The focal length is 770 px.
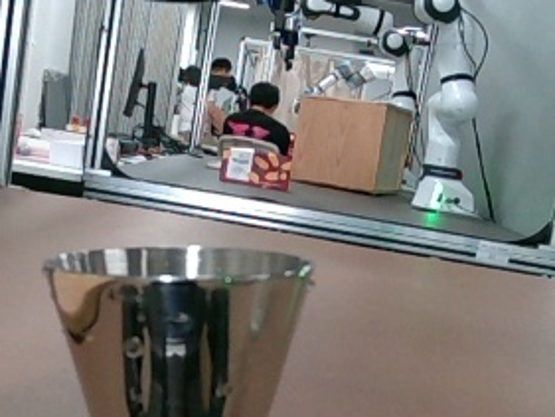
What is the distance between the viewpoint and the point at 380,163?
9.330ft

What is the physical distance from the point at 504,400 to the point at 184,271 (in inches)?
18.34

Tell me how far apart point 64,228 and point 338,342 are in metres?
0.482

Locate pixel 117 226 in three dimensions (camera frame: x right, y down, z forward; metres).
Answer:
(-0.230, 0.026, 1.085)

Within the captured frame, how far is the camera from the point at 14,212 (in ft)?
3.448

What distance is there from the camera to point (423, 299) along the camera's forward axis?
907 mm

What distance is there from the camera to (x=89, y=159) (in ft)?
6.556

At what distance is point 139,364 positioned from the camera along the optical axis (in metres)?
0.110

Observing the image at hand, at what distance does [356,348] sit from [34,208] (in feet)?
2.188

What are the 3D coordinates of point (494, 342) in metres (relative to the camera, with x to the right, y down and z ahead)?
(0.206, 0.129, 0.735)

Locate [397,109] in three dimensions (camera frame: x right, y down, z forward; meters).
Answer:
(0.445, -0.363, 2.929)

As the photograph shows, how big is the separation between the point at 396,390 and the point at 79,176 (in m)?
1.504

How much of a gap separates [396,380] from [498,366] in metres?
0.137

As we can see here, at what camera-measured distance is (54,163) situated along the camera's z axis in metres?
1.964

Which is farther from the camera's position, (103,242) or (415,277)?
(415,277)

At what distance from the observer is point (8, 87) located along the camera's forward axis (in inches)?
50.23

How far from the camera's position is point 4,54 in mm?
1271

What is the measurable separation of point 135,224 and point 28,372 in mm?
703

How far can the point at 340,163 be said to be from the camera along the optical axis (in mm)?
2901
